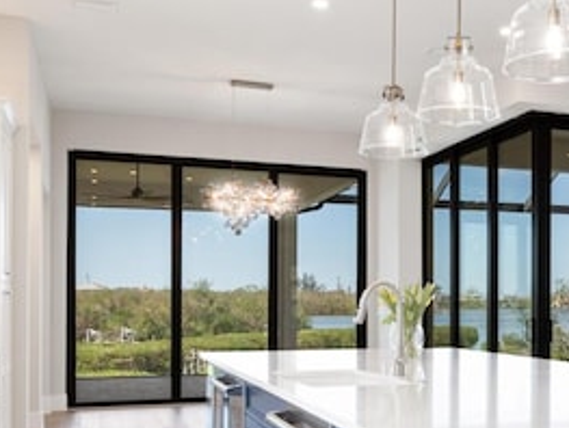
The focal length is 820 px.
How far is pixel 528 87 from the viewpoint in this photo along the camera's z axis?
6.54 metres

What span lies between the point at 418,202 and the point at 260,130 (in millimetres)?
1986

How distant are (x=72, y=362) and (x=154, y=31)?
414cm

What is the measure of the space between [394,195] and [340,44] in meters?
3.21

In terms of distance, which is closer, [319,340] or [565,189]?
[565,189]

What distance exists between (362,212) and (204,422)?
11.4ft

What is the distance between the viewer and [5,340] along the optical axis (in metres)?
5.75

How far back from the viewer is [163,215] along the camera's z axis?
957 centimetres

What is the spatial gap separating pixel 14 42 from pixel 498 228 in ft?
13.6

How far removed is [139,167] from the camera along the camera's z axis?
9.57 m

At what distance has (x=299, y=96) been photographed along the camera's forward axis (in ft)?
27.1

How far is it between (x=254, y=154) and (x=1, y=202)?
456 centimetres

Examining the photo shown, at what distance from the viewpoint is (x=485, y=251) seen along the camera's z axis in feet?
25.2

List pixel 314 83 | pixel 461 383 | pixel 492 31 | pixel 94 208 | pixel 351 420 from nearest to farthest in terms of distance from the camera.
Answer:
pixel 351 420, pixel 461 383, pixel 492 31, pixel 314 83, pixel 94 208

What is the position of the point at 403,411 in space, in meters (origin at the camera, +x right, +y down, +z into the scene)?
(0.30, 0.51, 2.05)

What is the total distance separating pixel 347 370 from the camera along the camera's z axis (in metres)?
3.30

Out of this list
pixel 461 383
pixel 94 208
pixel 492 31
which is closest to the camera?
pixel 461 383

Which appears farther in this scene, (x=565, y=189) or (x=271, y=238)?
(x=271, y=238)

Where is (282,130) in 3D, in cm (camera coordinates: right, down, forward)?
(2, -94, 987)

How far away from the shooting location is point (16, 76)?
20.5 feet

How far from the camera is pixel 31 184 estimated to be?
23.9 feet

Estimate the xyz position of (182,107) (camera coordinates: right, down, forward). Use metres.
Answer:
(-0.98, -1.06, 8.97)
